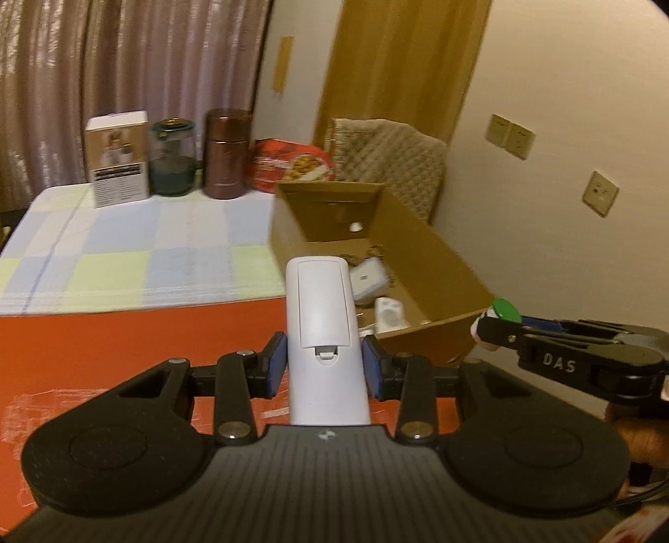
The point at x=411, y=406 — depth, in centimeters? 7.1
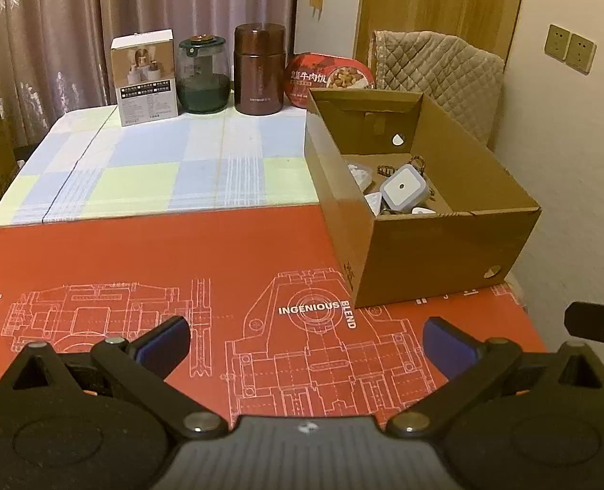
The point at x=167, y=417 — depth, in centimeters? 6.2
